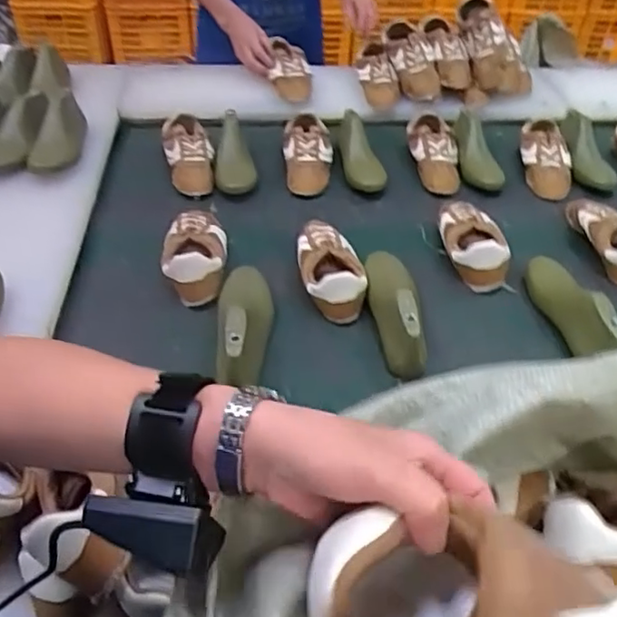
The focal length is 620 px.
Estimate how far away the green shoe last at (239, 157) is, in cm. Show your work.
Edges: (232, 109), (232, 195)
Actual size ≈ 16.5 cm
Apparent size = 195 - 109 = 86 px
Distance from the camera = focal length * actual size / apparent size = 620 * 16.5 / 86 = 119.0 cm
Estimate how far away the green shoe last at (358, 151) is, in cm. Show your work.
Edges: (345, 111), (383, 191)
Actual size ≈ 17.6 cm
Apparent size = sqrt((383 - 345)^2 + (191 - 111)^2) = 89 px
Distance from the camera = focal length * actual size / apparent size = 620 * 17.6 / 89 = 122.6 cm
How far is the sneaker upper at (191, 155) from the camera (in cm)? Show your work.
Edges: (179, 114), (201, 197)
Actual size ≈ 16.5 cm
Apparent size = sqrt((201 - 179)^2 + (197 - 114)^2) = 86 px
Distance from the camera = focal length * actual size / apparent size = 620 * 16.5 / 86 = 119.0 cm
